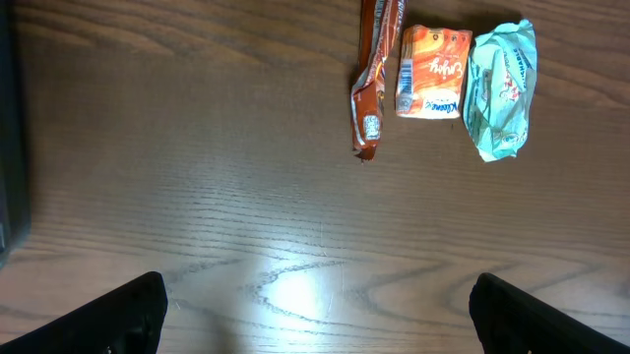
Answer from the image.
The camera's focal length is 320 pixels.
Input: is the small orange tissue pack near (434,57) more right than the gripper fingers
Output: yep
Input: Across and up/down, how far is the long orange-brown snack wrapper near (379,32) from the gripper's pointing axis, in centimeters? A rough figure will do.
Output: right: 5 cm, up: 6 cm
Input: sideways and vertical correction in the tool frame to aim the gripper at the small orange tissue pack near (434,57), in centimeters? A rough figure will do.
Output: right: 9 cm, up: 5 cm
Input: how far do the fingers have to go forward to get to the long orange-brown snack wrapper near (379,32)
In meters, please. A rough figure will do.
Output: 0.20 m
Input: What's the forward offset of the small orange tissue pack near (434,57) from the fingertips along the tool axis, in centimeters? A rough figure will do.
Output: 20 cm
